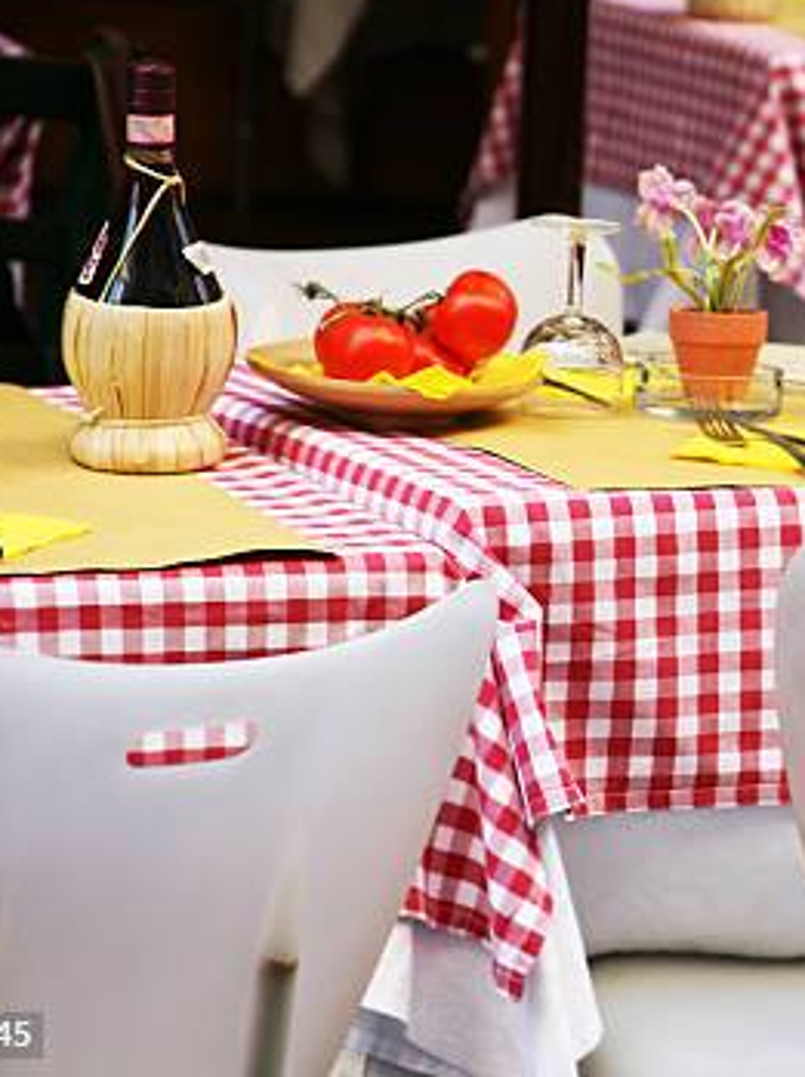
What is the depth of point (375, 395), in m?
3.936
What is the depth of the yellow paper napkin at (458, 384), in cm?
397.4
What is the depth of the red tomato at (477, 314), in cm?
400.6
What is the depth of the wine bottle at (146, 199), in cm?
372.2
